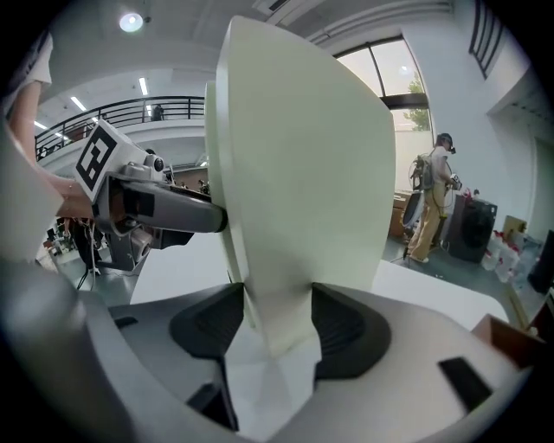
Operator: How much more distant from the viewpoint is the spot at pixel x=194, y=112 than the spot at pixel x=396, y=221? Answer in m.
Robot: 1.03 m
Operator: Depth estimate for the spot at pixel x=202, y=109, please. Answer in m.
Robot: 2.82 m
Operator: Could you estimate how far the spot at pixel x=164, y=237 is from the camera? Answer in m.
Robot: 0.14 m
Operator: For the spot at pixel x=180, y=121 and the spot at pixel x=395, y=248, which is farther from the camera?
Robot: the spot at pixel x=180, y=121
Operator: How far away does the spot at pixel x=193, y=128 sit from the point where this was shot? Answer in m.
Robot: 2.69 m
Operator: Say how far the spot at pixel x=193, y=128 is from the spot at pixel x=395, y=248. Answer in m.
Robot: 4.94 m
